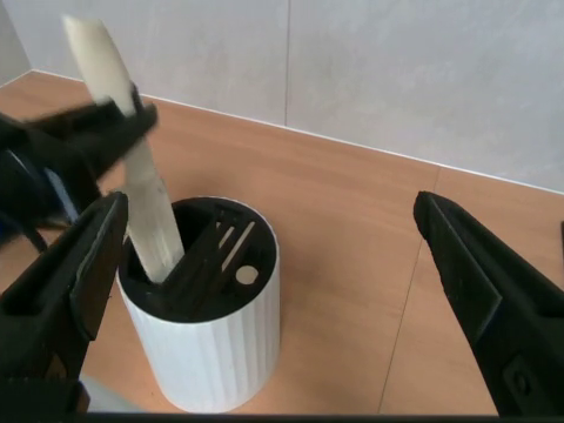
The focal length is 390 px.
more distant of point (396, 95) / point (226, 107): Point (226, 107).
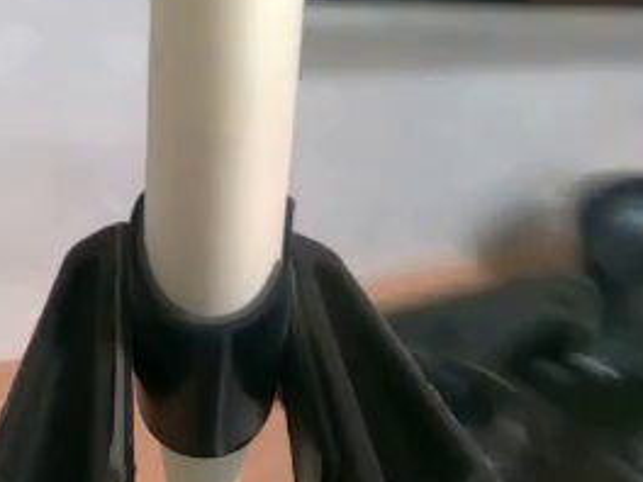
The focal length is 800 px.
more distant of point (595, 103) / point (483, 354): Point (595, 103).
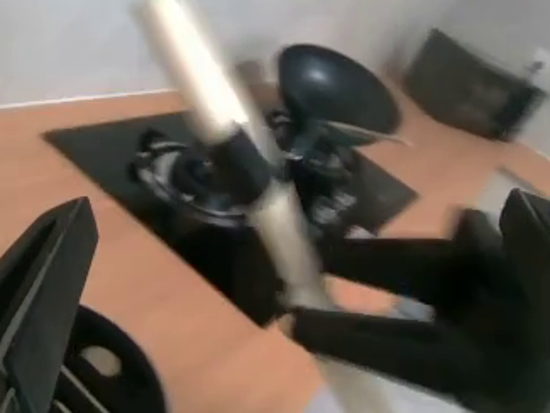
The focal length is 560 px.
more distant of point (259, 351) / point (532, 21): Point (532, 21).
